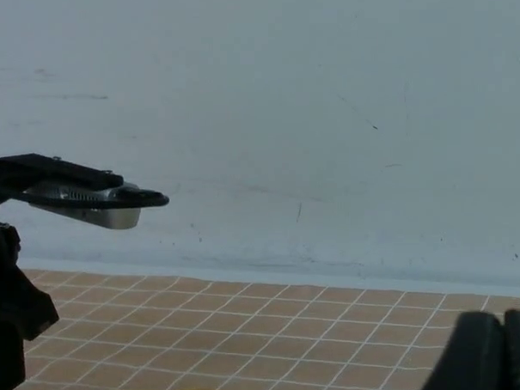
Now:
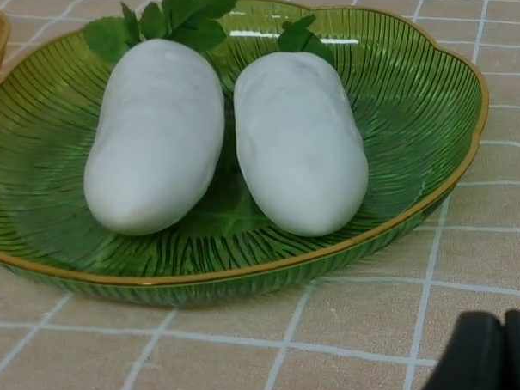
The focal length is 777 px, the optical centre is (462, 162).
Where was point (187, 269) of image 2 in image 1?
out of view
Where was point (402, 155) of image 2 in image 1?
out of view
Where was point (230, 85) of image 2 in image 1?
out of view
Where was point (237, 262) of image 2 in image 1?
out of view
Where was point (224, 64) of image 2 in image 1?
out of view
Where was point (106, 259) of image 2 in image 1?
out of view
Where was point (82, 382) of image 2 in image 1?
out of view
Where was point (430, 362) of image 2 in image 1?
out of view
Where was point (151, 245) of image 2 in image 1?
out of view
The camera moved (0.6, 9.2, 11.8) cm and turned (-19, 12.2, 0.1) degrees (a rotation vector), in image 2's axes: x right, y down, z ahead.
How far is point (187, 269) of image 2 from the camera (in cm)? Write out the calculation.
Same point in image 1: out of view, so can't triangulate
Depth by eye ≈ 33.7 cm
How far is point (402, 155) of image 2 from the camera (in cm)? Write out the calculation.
Same point in image 1: out of view, so can't triangulate
Depth by eye ≈ 41.1 cm
